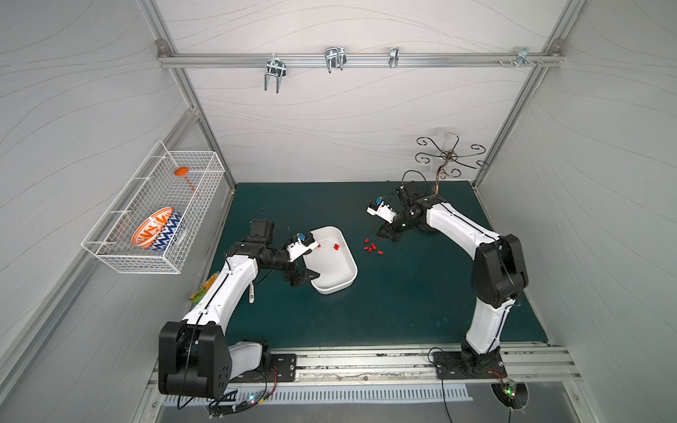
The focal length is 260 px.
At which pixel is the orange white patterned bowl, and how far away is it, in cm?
(157, 233), 58.2 cm
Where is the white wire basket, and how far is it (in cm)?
(153, 226), 66.3 cm
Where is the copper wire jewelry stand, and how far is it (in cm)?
(449, 158), 88.0 cm
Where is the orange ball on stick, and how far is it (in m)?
(181, 171), 0.799 m
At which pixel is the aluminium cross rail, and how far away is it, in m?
(165, 59), 0.779 m
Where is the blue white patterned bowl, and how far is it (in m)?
(169, 235), 0.596 m
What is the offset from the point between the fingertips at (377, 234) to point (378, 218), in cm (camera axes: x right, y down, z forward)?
-0.7, -6.2, -7.7
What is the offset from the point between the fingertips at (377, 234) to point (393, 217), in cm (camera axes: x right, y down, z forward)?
4.3, -6.4, -8.0
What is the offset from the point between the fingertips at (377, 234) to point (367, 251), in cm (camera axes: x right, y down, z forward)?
-2.7, 7.6, 9.3
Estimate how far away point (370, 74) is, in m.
0.879
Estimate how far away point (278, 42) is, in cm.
80.1
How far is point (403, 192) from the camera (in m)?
0.779
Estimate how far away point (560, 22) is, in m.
0.756
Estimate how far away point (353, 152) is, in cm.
114.3
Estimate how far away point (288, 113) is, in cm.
99.3
